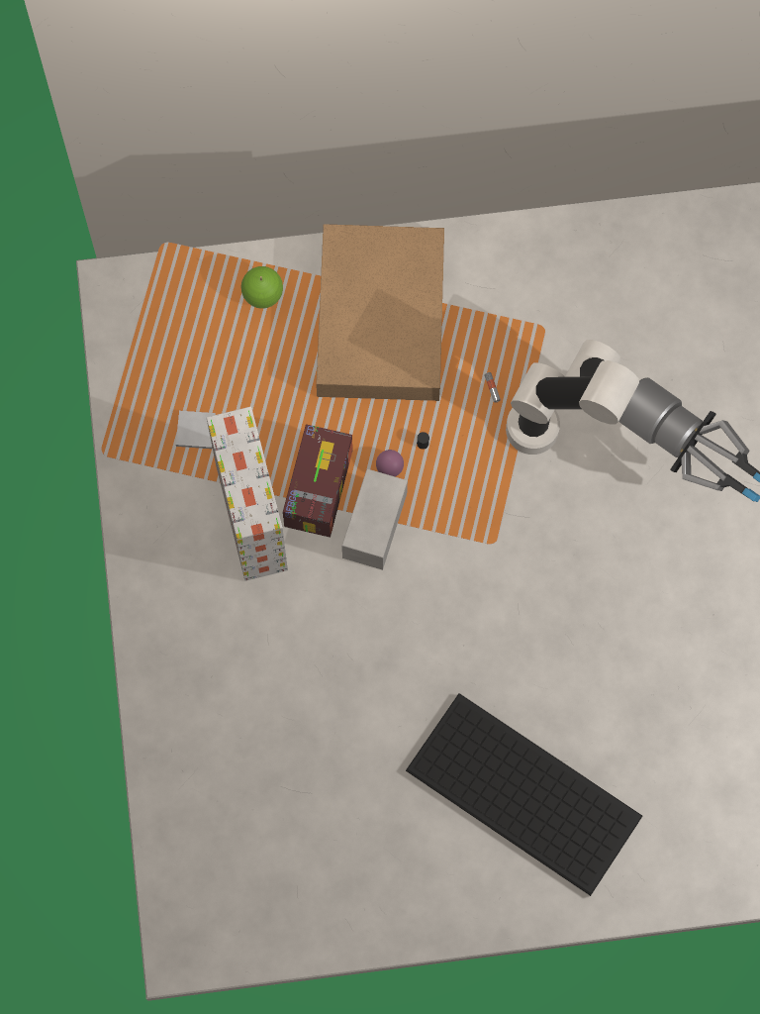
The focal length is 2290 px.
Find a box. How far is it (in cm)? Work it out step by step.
Position in the image: (247, 493)
Edges: (225, 499), (271, 487)
Size in pixels = √((271 - 225)² + (499 - 487)²) = 48 px
Real size ≈ 6.3 cm
Depth = focal length × real size / size in pixels = 2290 × 6.3 / 48 = 300.6 cm
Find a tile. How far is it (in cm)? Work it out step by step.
Position in the image: (193, 430)
Edges: (194, 446), (197, 412)
Size in pixels = √((197 - 194)² + (446 - 412)²) = 34 px
Real size ≈ 5.1 cm
Depth = focal length × real size / size in pixels = 2290 × 5.1 / 34 = 343.5 cm
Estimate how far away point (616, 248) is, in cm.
336.9
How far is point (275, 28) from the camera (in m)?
3.287
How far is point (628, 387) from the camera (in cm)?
298.8
